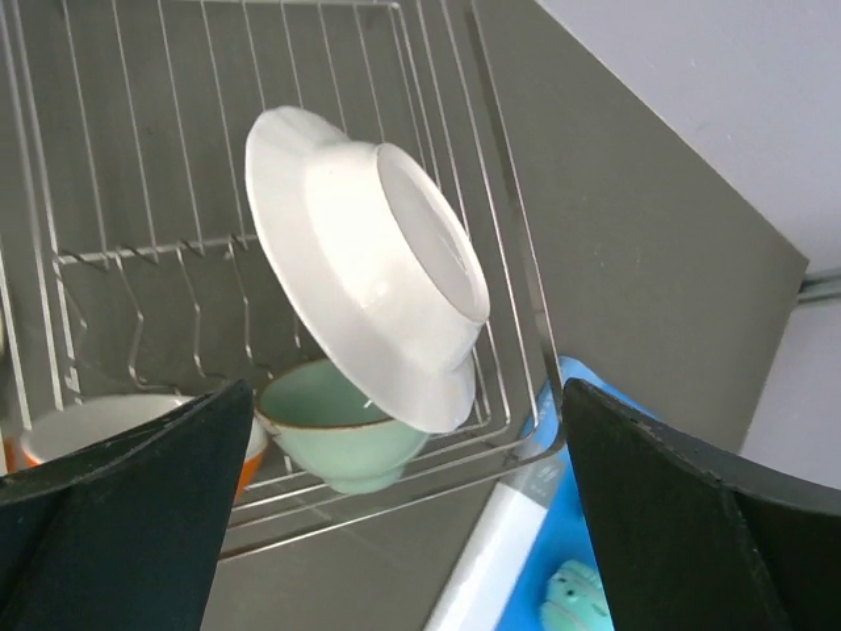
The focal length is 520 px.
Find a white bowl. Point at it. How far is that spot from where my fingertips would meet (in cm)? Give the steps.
Where the fingertips would meet: at (407, 389), depth: about 14.9 cm
White bowl: at (369, 296), depth: about 23.7 cm
Ahead = object depth - fingertip depth = 23.7 - 14.9 = 8.8 cm
Right of the fingertips: about -1.9 cm
Down from the fingertips: about -3.1 cm
Straight-line distance = sqrt(ahead^2 + right^2 + down^2) = sqrt(8.8^2 + (-1.9)^2 + (-3.1)^2) = 9.5 cm
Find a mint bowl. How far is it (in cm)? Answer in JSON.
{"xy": [335, 426], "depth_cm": 26.5}
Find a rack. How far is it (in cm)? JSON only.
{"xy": [133, 172], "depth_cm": 37.2}
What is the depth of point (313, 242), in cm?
23.1
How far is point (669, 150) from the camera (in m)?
0.56
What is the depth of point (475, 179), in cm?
46.5
